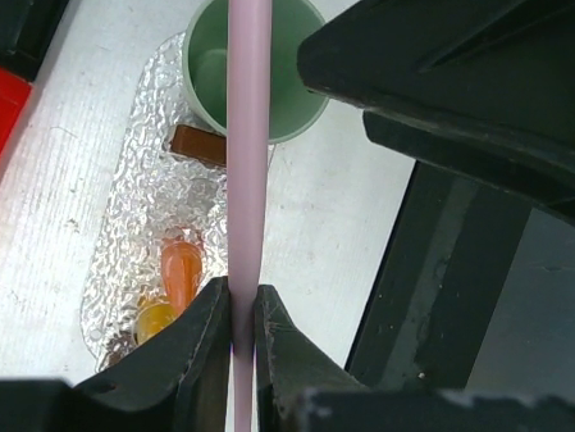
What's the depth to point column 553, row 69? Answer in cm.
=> Point column 553, row 69 appears at a camera distance of 10.3 centimeters.
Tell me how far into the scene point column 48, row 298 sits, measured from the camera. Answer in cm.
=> The camera sees point column 48, row 298 at a depth of 38.7 centimeters.
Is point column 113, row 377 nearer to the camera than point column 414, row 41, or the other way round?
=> Comparing point column 414, row 41 and point column 113, row 377, the smaller distance from the camera belongs to point column 113, row 377.
